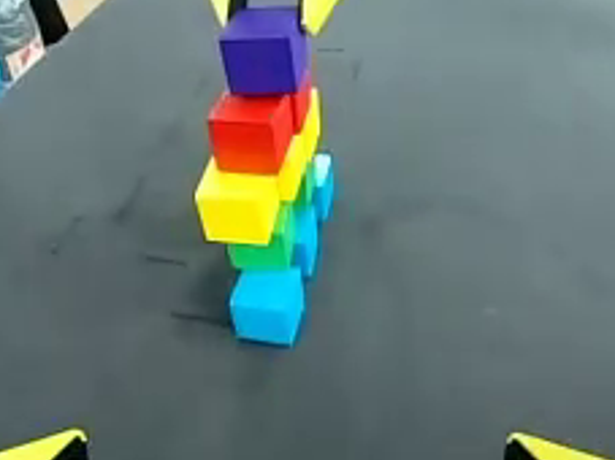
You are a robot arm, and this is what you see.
the yellow cube seen at (x=234, y=201) grasp width:
4 cm
3D distance between the blue cube seen at (x=264, y=296) and the purple cube seen at (x=264, y=47):
12 cm
3D dist the red cube seen at (x=253, y=128) to the yellow cube seen at (x=234, y=201):
3 cm
the yellow cube seen at (x=234, y=201) distance from lens:
25 cm
